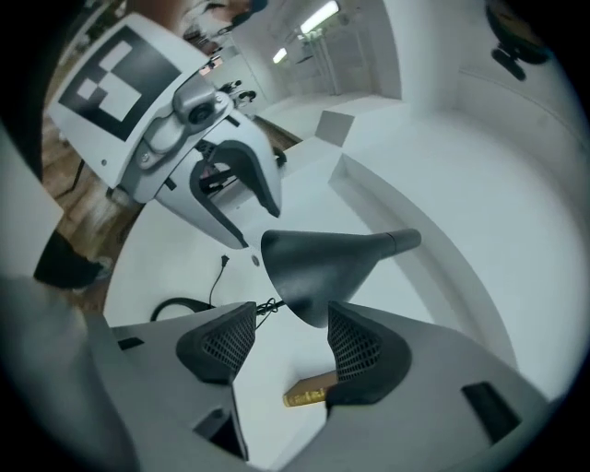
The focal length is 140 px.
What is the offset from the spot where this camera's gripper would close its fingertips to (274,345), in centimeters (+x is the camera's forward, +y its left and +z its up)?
(37.2, 7.4, -40.0)

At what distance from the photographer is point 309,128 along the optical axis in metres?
1.304

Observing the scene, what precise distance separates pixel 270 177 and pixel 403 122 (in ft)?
4.036

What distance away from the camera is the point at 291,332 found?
0.520 m

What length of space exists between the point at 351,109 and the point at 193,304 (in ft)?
4.047

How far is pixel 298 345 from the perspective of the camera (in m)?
0.484

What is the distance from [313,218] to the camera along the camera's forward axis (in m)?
0.781

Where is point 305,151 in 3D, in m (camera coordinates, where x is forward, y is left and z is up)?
(0.861, -0.078, 0.562)

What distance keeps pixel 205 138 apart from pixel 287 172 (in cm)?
76.2

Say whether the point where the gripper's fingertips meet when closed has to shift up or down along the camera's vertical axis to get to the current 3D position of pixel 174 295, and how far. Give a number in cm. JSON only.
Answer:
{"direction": "down", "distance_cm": 7.8}

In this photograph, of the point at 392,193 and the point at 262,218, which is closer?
the point at 392,193

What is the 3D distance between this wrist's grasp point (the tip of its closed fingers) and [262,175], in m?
0.114

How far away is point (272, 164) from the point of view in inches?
5.08

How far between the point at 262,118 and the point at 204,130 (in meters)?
4.050

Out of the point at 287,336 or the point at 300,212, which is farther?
the point at 300,212

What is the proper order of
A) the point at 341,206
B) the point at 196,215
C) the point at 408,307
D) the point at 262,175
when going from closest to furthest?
the point at 196,215 → the point at 262,175 → the point at 408,307 → the point at 341,206

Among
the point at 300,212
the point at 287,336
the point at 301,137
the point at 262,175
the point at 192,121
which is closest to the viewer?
the point at 192,121

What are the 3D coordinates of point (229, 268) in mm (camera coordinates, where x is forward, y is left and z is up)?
(456, 228, -120)

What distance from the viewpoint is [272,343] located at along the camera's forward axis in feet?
1.586

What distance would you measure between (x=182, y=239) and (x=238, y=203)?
20.62 inches

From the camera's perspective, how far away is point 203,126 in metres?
0.078

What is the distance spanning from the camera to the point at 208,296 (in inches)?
12.60

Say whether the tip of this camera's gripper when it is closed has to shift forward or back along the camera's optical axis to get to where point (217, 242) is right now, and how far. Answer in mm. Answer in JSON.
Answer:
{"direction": "forward", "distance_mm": 348}

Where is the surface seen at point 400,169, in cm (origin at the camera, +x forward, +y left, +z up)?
(53.7, -51.1, 31.4)

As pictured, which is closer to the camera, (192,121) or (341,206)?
(192,121)

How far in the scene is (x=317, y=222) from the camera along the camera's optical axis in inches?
29.85

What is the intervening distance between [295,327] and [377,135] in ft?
3.883
